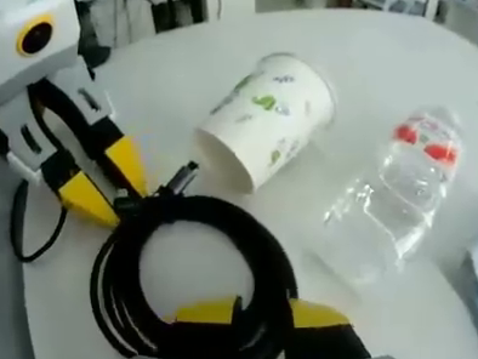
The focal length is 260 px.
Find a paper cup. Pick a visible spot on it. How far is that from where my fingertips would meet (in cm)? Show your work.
Where the fingertips would meet: at (281, 291), depth ≈ 12.8 cm
Paper cup: at (277, 107), depth ≈ 14.3 cm
Forward = object depth - fingertip depth = 14.3 - 12.8 = 1.5 cm
Right of the fingertips ≈ -0.2 cm
Down from the fingertips ≈ -10.1 cm
Distance = √(forward² + right² + down²) = √(1.5² + (-0.2)² + (-10.1)²) = 10.2 cm
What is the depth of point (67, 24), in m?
0.108
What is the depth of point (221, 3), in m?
1.502
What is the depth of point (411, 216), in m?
0.109
